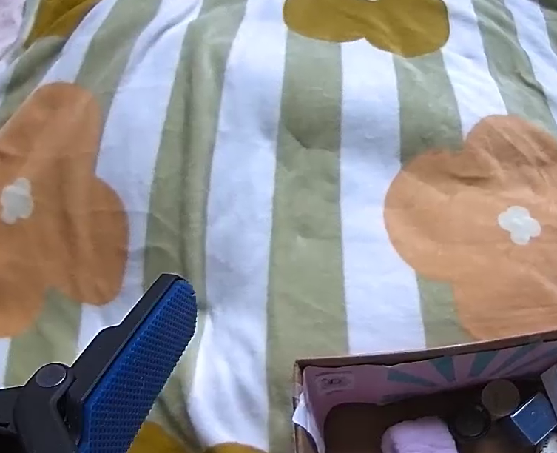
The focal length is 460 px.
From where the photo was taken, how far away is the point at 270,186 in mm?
501

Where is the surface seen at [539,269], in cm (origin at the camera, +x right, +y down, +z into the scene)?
(26.9, 5.2, 42.3)

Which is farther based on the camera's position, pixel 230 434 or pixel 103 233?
pixel 103 233

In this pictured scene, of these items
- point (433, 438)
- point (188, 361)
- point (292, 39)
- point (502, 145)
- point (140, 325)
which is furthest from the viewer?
point (292, 39)

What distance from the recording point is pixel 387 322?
418mm

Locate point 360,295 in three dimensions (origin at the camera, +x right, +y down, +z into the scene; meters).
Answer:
(0.077, 0.067, 0.435)

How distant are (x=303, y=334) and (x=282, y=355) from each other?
0.029 metres

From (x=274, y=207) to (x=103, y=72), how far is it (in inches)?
11.19

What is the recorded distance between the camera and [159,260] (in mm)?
473

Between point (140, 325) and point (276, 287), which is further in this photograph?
point (276, 287)

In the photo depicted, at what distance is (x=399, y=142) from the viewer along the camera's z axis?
0.514 m

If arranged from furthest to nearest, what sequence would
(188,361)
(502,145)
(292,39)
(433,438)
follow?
(292,39), (502,145), (188,361), (433,438)

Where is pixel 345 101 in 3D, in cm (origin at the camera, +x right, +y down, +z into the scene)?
(8.0, -15.1, 53.5)

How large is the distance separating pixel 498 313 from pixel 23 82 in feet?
2.125

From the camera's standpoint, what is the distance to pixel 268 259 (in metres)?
0.464

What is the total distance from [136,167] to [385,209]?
0.283 metres

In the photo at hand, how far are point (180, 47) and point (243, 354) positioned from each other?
1.256 ft

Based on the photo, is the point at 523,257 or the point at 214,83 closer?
the point at 523,257

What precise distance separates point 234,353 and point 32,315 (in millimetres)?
224

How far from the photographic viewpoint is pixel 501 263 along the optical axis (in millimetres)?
433

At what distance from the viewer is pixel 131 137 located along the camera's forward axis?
0.512 metres

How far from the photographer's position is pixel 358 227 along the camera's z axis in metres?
0.473

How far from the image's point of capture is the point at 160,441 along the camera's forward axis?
384 mm
